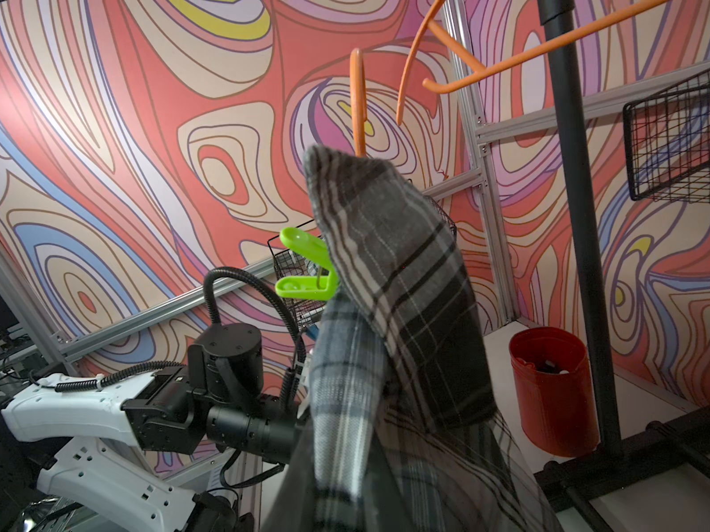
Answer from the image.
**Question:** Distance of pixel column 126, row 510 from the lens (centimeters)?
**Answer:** 37.9 centimeters

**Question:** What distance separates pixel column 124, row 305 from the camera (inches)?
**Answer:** 24.5 inches

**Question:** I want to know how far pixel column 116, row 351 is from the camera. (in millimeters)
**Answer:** 634 millimeters

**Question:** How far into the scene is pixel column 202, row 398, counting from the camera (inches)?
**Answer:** 12.2 inches

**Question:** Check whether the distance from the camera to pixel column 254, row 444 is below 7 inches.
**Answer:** No

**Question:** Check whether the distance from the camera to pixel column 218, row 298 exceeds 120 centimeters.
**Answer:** No

